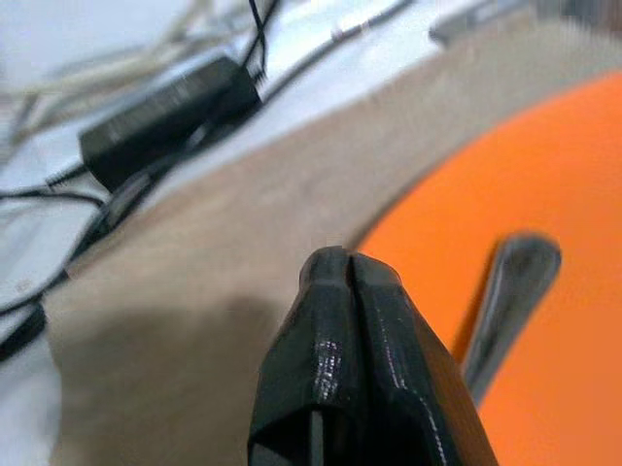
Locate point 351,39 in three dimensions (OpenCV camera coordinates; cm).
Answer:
(2.9, -16.6, 33.0)

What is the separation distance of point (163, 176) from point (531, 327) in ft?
0.784

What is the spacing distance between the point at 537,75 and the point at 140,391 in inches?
9.96

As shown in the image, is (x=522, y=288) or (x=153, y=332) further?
(x=153, y=332)

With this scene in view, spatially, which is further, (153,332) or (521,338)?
(153,332)

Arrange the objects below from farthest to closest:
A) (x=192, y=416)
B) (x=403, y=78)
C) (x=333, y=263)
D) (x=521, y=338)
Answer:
1. (x=403, y=78)
2. (x=192, y=416)
3. (x=521, y=338)
4. (x=333, y=263)

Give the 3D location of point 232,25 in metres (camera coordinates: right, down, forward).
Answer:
(-0.065, -0.162, 0.301)

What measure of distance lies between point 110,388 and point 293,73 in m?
0.257

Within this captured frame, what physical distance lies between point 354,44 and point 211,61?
4.64 inches

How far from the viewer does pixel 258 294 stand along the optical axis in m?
0.180

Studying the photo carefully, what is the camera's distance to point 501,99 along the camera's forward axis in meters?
0.211

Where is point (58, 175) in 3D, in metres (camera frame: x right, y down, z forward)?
(-0.195, -0.046, 0.295)

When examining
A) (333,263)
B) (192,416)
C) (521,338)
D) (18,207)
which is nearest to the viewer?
(333,263)

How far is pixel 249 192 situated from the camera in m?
0.230

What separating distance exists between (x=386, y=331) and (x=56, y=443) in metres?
0.169

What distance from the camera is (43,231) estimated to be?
271 millimetres

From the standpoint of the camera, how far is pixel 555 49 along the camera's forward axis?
22.2 cm

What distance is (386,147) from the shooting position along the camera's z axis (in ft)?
0.714

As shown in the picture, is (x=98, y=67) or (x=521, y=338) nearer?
(x=521, y=338)

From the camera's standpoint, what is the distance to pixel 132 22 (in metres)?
0.289

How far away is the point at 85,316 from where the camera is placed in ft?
0.647

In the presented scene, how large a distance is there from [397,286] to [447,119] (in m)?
0.164

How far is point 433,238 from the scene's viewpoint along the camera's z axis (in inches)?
6.23
